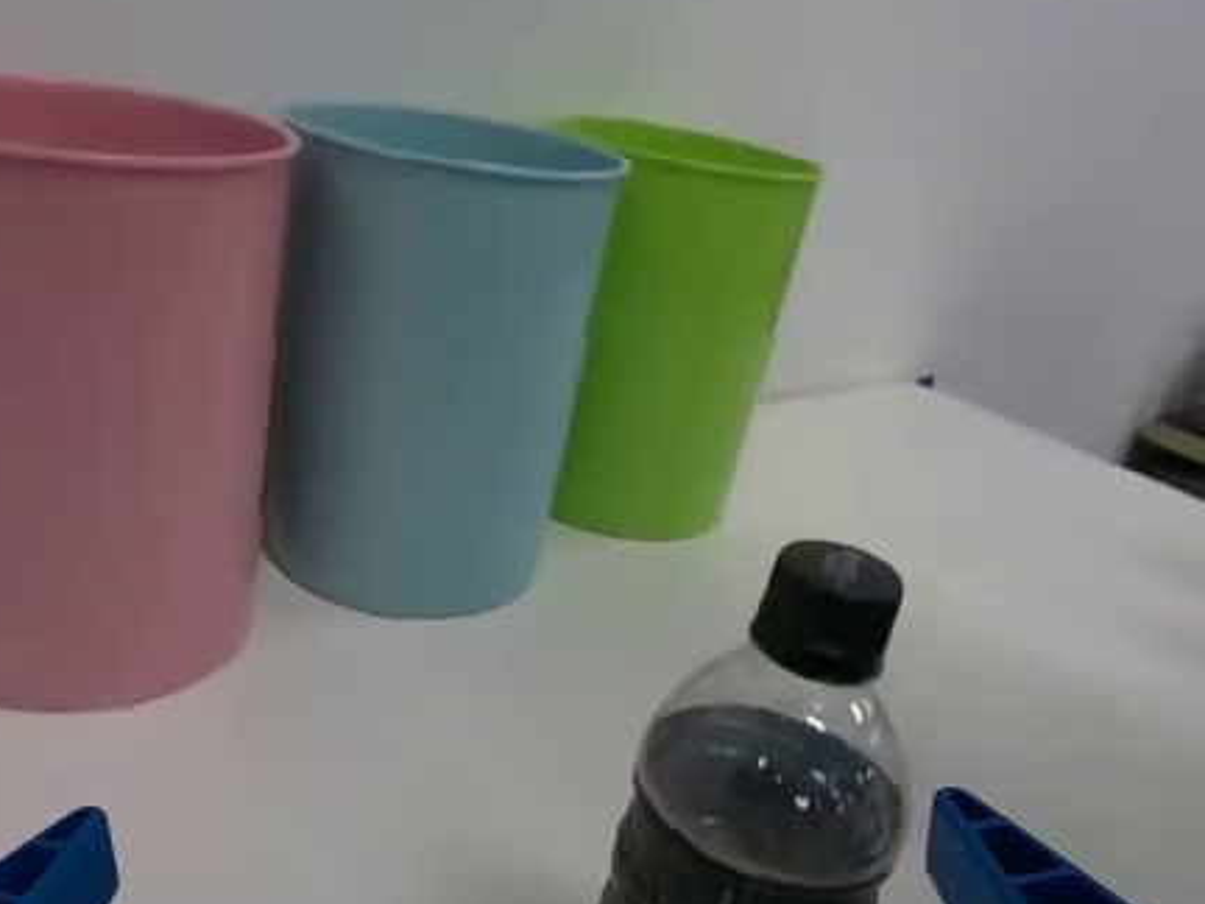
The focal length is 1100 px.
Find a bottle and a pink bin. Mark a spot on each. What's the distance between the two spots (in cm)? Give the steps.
Bottle: pixel (740, 880), depth: about 25.4 cm
Pink bin: pixel (71, 394), depth: about 38.7 cm
Offset across the image: about 24.7 cm
Depth offset = 38.7 - 25.4 = 13.3 cm
Distance = sqrt(offset across the image^2 + depth offset^2) = sqrt(24.7^2 + 13.3^2) = 28.1 cm
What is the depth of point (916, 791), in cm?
48.7
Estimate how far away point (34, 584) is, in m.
0.418
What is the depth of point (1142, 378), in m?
1.413
